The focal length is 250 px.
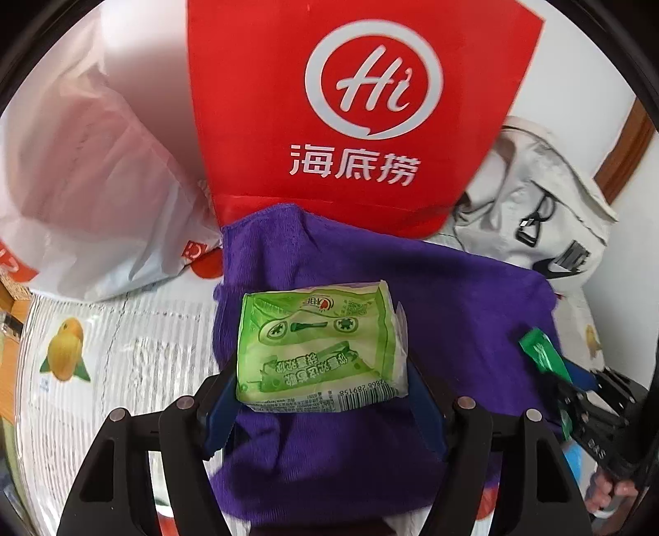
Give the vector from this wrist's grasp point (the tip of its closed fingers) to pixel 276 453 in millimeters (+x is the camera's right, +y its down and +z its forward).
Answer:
(-31, 73, 6)

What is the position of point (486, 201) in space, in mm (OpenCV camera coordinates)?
(170, -89, 217)

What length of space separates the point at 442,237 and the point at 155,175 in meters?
0.301

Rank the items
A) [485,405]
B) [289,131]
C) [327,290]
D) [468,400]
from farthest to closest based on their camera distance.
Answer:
[485,405]
[289,131]
[327,290]
[468,400]

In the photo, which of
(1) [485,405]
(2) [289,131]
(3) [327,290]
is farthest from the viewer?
(1) [485,405]

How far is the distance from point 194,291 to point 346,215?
0.477 feet

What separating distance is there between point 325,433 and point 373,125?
8.15 inches

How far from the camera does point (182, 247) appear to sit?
195 mm

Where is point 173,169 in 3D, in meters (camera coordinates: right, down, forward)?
(-0.119, -0.091, 0.156)

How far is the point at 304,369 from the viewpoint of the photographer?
0.293 feet

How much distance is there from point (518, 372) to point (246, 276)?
0.272 metres

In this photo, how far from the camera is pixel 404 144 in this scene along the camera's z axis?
15.2 cm

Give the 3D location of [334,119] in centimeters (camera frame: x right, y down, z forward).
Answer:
(0.6, -10.5, 13.5)

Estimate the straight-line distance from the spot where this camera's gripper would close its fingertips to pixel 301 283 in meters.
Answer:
0.074

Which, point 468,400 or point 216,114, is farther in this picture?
point 216,114

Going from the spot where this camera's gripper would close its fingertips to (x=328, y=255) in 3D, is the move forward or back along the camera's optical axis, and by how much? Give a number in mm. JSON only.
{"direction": "forward", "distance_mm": 72}

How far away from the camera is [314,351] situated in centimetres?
9.3

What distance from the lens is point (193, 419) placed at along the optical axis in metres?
0.065

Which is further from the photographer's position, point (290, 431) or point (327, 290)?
point (290, 431)

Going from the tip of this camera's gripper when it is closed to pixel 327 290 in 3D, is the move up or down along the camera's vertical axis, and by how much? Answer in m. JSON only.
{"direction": "up", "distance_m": 0.033}

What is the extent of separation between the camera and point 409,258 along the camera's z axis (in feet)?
0.706

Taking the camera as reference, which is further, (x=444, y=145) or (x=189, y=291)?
(x=189, y=291)

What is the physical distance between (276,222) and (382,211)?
9.2 cm

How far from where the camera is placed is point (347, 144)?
0.152 m

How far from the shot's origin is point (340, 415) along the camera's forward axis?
158 millimetres

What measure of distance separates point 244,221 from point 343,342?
147mm

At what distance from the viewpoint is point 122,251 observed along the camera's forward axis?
13.7cm
